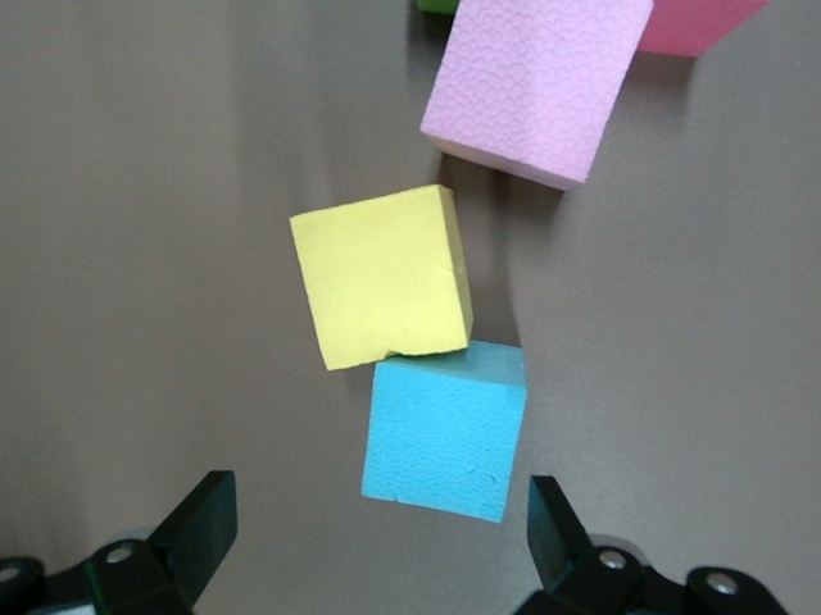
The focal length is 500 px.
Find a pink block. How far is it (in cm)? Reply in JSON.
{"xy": [531, 71], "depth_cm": 16.4}
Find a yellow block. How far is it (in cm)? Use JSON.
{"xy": [380, 259], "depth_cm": 18.7}
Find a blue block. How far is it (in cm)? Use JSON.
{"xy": [445, 410], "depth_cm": 19.4}
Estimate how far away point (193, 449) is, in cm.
28.8
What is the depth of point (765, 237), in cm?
21.8
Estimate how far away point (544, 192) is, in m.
0.23
